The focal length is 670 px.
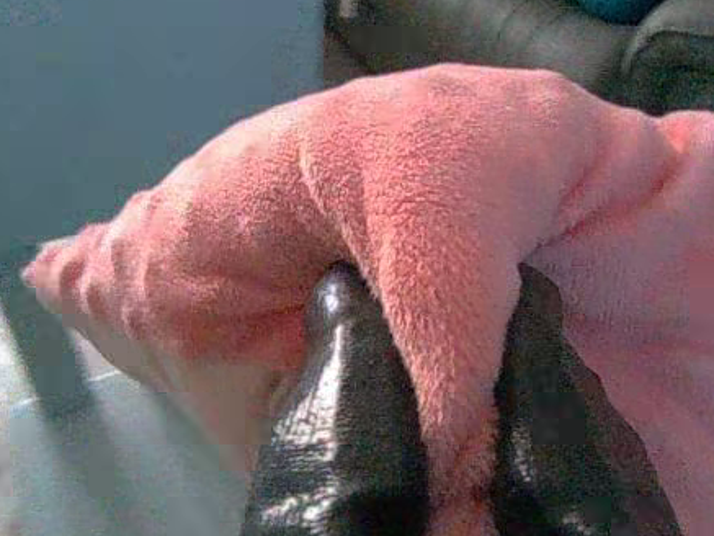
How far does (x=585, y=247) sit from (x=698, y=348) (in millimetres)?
26

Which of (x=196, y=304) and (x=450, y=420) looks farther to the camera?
(x=196, y=304)

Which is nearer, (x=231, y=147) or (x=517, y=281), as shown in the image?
(x=517, y=281)

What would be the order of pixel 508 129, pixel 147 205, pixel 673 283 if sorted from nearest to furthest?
pixel 508 129 → pixel 673 283 → pixel 147 205

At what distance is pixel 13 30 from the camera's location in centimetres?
44.9

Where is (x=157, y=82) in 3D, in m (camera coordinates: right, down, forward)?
(-0.151, -0.141, 0.507)

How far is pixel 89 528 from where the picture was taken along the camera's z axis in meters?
0.55

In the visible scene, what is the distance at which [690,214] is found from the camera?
10.7cm

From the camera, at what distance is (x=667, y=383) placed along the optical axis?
0.10 metres

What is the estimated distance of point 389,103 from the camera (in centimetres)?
9.0

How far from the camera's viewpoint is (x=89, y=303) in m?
0.16

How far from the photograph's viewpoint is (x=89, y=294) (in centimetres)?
15.7

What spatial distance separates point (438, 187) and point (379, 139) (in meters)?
0.01

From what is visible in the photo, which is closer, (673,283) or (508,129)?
(508,129)

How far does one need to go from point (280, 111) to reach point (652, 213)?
0.06 meters

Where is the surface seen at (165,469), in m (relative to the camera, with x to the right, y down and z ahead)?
(-0.168, 0.178, 0.593)

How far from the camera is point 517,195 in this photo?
0.08 meters

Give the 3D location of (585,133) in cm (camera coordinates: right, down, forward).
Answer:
(3.5, -2.0, 9.9)

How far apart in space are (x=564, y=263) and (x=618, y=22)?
0.95m

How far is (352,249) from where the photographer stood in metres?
0.08

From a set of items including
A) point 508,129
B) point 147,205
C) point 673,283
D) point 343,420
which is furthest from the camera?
point 147,205

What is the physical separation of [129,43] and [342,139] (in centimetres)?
45.3

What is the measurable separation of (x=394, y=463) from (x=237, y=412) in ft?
0.23
